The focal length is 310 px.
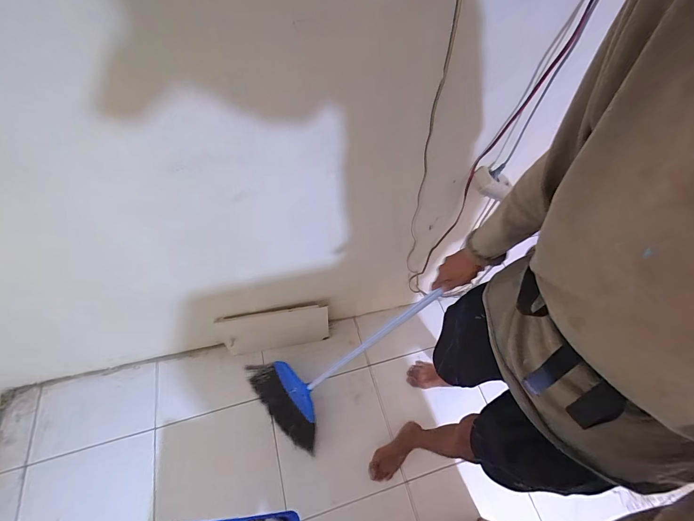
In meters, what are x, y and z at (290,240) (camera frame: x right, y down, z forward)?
(-0.147, -0.053, 0.811)

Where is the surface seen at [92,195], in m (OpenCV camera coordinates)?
(-0.451, -0.114, 0.552)

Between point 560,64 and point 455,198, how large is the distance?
353mm

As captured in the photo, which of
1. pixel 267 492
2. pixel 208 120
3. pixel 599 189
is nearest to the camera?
pixel 599 189

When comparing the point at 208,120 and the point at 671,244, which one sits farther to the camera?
the point at 208,120

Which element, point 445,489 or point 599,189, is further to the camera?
point 445,489

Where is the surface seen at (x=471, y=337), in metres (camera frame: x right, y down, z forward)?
(0.246, 0.151, 0.616)

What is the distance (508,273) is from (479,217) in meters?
0.419

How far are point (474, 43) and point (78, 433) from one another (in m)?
1.567

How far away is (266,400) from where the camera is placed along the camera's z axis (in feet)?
3.881

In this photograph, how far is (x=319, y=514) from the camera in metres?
1.009

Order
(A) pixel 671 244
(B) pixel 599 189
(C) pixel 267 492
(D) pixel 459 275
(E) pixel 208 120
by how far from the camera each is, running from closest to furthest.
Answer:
(A) pixel 671 244, (B) pixel 599 189, (E) pixel 208 120, (D) pixel 459 275, (C) pixel 267 492

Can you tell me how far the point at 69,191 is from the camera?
535 mm

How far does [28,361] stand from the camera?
1.027 m

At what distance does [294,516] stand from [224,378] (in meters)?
0.594

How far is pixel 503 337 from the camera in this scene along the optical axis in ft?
1.591

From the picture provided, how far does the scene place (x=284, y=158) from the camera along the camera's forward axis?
0.591 m

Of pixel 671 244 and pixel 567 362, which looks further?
pixel 567 362

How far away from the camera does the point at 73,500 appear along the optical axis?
0.990 m

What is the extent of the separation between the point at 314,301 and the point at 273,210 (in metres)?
0.534

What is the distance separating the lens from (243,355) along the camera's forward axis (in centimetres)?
124.9

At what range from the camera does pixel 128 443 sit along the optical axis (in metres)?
1.089

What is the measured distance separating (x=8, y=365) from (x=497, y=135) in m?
1.572
